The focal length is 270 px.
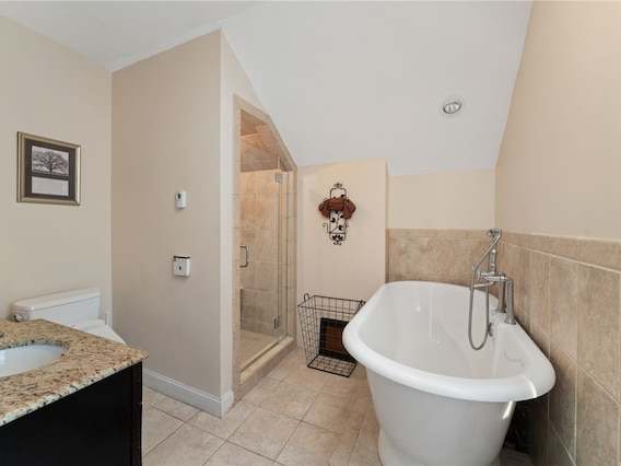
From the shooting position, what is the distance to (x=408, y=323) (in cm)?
231

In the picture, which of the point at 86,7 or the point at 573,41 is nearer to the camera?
the point at 573,41

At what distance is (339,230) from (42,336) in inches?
83.2

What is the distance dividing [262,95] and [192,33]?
60 centimetres

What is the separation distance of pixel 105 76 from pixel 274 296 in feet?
7.82

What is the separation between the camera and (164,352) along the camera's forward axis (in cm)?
197

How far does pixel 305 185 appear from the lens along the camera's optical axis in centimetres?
273

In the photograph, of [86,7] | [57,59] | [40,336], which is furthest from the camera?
[57,59]

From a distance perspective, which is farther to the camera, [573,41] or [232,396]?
[232,396]

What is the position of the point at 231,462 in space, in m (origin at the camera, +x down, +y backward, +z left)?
(1.19, -1.41, 0.42)

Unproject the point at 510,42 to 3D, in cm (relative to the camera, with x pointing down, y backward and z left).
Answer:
(-110, -165, -115)

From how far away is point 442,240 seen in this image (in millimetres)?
2480

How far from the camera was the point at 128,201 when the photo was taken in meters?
2.11

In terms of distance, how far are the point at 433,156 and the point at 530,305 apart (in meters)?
1.36

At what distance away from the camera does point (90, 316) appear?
6.26 ft

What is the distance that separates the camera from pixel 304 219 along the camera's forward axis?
8.99 ft

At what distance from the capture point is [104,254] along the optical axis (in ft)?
7.15

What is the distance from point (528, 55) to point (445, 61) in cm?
42

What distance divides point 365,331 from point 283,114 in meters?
1.81

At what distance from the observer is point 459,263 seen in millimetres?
2424

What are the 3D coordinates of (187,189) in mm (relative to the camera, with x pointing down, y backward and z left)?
(-297, -1845, 851)

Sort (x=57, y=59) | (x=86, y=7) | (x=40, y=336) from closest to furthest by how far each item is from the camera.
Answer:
(x=40, y=336) < (x=86, y=7) < (x=57, y=59)

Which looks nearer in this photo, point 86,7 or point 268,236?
point 86,7
